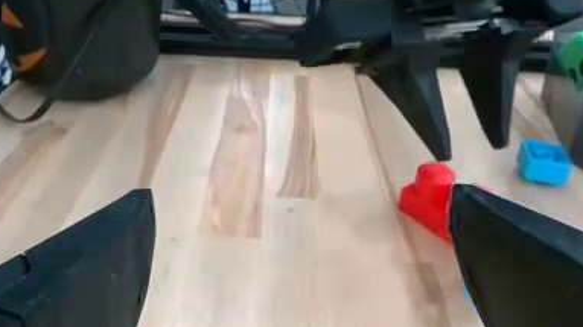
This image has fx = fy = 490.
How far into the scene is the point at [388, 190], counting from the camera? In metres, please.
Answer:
0.395 m, roughly.
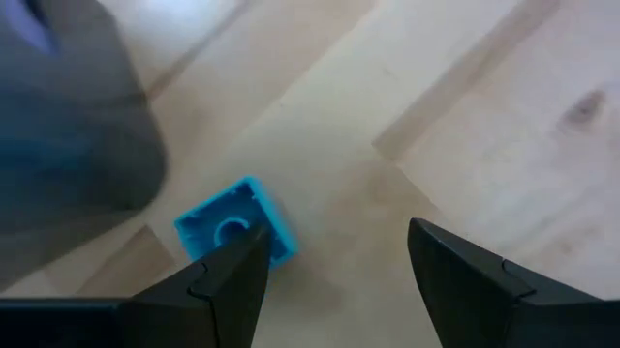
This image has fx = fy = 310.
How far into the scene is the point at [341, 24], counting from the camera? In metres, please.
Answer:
0.138 m, roughly.
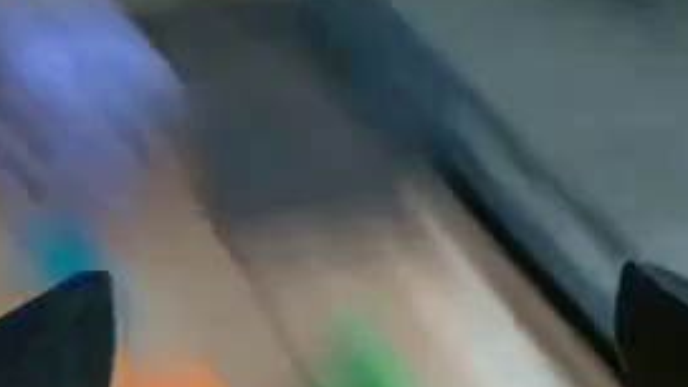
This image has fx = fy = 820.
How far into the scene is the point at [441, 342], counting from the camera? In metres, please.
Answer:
0.418 m, roughly.
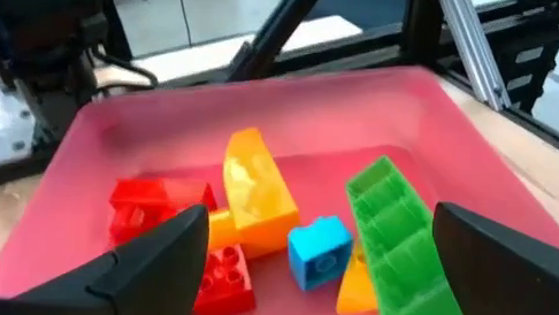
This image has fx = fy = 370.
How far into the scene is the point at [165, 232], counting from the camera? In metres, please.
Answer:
0.086 m, roughly.
